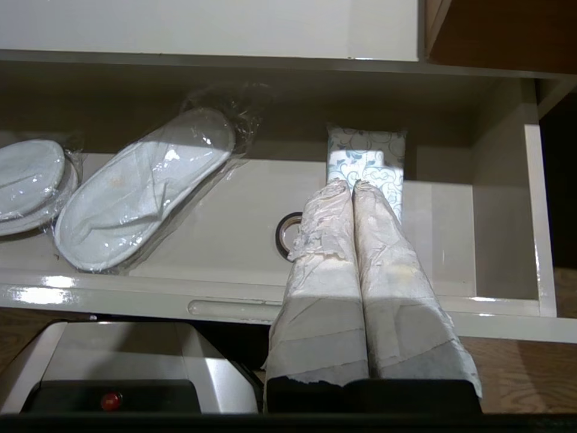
From the viewpoint of this photo, the point at (x=538, y=91) is 0.387 m away.
The distance from the point at (x=469, y=243) to the point at (x=556, y=180) is 0.593 m.
From where the picture was taken, the point at (x=65, y=255) is about 0.506 m away.
From the viewpoint of this photo, the point at (x=556, y=180) is 0.901 m away.
